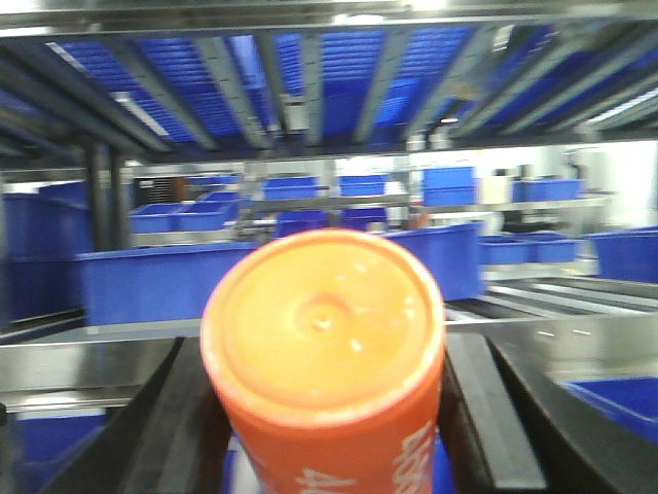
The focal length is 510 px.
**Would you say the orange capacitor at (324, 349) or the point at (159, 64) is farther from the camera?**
point at (159, 64)

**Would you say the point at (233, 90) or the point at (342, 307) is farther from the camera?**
point at (233, 90)

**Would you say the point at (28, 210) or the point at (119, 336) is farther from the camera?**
point at (28, 210)

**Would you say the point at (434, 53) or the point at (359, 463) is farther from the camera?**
point at (434, 53)

